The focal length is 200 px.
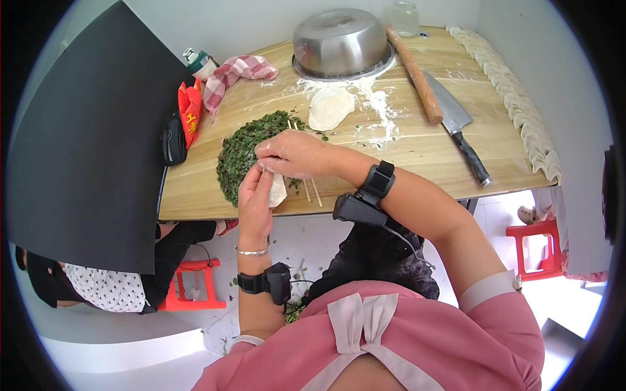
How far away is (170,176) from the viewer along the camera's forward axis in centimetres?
51.7

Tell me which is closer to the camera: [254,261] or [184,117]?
[254,261]

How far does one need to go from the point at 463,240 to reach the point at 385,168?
15.4 cm

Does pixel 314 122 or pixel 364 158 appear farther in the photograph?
pixel 314 122

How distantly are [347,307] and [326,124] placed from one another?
0.34 metres

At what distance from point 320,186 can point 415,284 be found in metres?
0.31

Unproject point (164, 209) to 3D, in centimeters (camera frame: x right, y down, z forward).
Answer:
(-44.2, 4.2, 48.2)

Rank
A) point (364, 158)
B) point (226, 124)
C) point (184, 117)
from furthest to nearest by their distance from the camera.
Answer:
1. point (226, 124)
2. point (184, 117)
3. point (364, 158)

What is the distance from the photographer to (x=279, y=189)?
31.3 cm

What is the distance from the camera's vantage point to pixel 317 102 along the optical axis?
1.350ft

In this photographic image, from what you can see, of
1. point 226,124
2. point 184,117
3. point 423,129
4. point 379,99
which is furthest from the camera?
point 226,124

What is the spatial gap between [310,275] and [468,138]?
0.96 m

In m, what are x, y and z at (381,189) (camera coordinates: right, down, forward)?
(0.092, -0.008, 0.255)

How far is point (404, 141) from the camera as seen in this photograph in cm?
34.2

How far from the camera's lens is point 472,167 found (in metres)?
0.27

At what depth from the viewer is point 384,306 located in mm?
230

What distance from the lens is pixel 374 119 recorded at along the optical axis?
0.37 meters

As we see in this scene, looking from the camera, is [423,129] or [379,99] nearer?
[423,129]

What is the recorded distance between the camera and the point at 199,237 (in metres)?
0.88

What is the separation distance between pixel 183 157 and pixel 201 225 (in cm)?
50.6

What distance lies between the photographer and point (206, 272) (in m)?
1.03

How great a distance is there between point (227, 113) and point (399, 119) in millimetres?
454

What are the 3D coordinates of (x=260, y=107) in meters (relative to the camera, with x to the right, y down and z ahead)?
(-0.132, -0.227, 0.472)
